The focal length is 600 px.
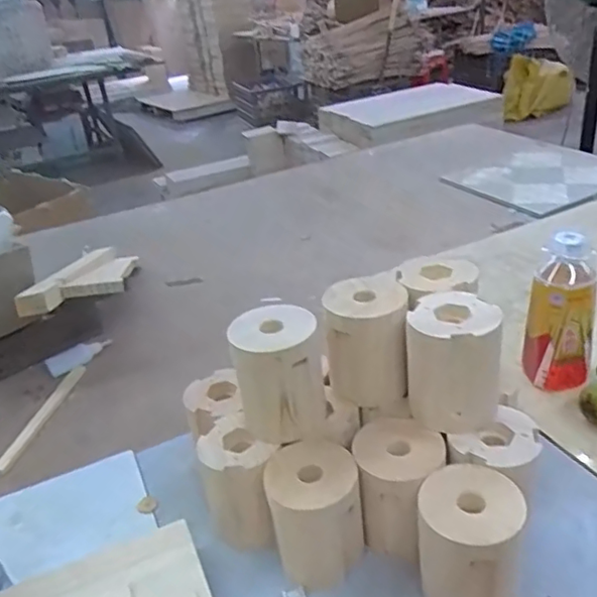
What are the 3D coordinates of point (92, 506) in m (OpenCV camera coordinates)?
(-0.208, 0.210, 0.602)

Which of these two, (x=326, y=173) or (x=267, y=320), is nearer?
(x=267, y=320)

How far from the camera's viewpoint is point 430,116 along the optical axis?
73.44 inches

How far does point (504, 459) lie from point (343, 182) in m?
0.926

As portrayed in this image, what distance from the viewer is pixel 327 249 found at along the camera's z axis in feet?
3.614

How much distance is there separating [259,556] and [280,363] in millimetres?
195

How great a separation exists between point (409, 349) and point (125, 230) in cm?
82.9

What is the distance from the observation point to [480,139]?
142.8 cm

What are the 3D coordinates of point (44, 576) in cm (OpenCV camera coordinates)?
(-21.8, 23.9, 51.2)

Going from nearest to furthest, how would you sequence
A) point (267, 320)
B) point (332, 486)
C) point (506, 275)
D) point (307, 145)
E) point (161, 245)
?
point (332, 486), point (267, 320), point (506, 275), point (161, 245), point (307, 145)

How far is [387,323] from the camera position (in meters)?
0.519

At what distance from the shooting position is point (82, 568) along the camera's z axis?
0.516 m

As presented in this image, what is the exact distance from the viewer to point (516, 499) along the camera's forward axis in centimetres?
44.6

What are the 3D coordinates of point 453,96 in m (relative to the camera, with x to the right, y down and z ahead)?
(0.481, -0.629, 1.854)

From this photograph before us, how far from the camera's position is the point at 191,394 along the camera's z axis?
60.7 cm

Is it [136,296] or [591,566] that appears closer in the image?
[591,566]

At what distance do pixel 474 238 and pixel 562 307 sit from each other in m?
0.442

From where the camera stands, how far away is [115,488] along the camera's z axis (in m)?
0.621

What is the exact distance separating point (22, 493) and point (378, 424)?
1.293 ft

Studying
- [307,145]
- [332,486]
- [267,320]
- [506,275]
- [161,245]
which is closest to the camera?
[332,486]

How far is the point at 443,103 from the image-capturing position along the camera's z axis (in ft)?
6.154

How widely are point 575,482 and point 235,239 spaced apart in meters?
0.739

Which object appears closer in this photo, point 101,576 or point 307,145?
point 101,576
